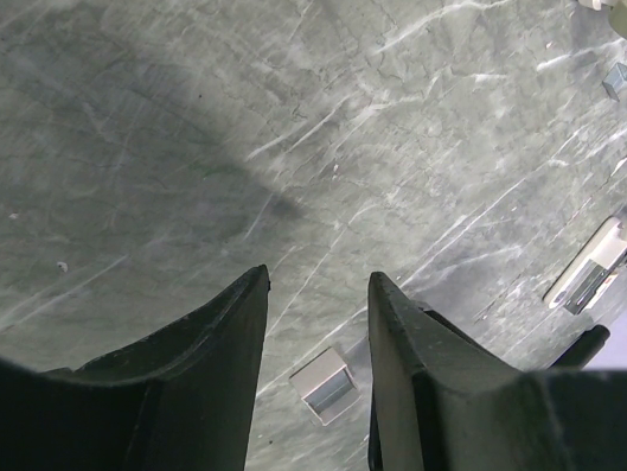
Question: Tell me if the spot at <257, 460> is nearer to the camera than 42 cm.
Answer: Yes

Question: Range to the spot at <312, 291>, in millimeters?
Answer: Estimated at 218 mm.

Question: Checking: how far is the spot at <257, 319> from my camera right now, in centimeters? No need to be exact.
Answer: The depth is 13 cm.

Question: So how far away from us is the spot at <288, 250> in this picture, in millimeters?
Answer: Looks like 191 mm.

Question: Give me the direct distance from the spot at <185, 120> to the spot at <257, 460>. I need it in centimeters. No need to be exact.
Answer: approx 24 cm

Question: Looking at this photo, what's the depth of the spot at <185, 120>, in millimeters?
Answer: Looks like 132 mm.

